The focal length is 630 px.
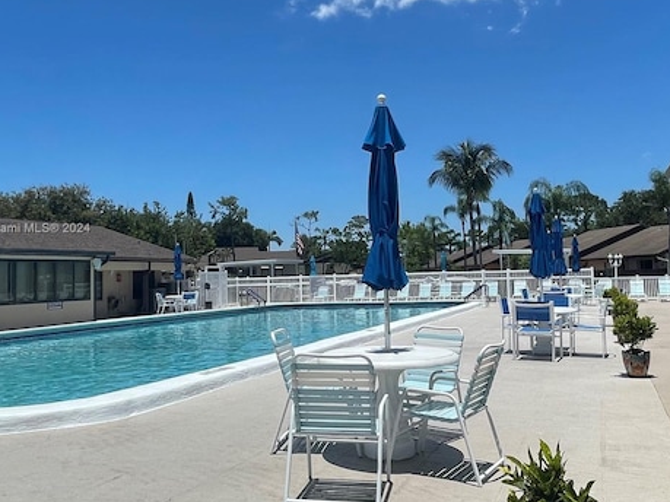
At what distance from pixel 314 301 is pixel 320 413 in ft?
79.1

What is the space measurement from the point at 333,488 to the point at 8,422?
3.41 meters

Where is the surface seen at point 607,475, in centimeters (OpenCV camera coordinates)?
(181, 148, 414)

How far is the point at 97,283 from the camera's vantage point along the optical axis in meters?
23.6

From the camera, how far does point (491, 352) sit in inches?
175

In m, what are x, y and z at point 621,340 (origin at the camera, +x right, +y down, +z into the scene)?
(3.78, 1.19, 8.20)

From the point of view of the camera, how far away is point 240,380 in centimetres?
827

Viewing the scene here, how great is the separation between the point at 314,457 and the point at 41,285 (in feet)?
61.4

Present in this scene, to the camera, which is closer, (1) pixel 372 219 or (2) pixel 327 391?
(2) pixel 327 391

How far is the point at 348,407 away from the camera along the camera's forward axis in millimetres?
3950

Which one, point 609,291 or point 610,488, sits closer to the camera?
point 610,488

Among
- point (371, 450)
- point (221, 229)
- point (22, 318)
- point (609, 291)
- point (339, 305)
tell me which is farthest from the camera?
point (221, 229)

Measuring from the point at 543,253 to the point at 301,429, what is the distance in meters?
8.86

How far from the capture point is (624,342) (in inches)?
321

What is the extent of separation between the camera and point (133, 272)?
26.8 m

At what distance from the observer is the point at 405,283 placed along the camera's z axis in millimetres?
5292

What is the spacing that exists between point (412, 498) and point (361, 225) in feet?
198

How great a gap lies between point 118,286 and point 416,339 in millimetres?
21761

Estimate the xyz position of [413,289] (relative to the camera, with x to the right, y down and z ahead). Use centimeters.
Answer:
(350, 170, 2787)

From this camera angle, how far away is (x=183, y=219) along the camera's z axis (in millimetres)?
64782

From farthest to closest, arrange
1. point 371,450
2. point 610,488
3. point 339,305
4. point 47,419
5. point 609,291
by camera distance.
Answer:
1. point 339,305
2. point 609,291
3. point 47,419
4. point 371,450
5. point 610,488

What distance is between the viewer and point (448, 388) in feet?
17.6
